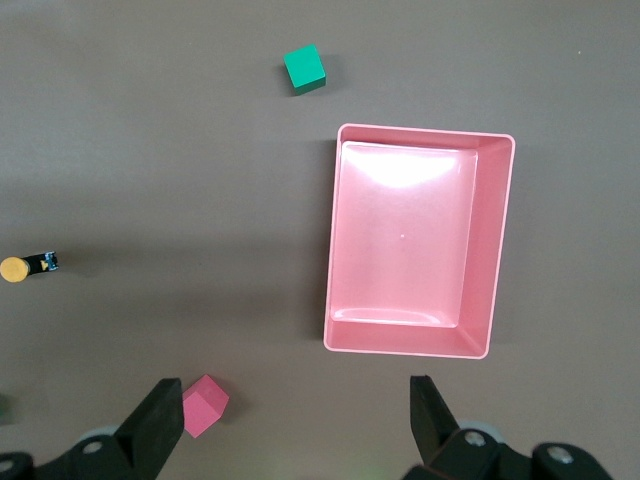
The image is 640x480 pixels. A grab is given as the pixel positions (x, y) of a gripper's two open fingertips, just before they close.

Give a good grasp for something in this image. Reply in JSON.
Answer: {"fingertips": [[284, 80], [327, 63]]}

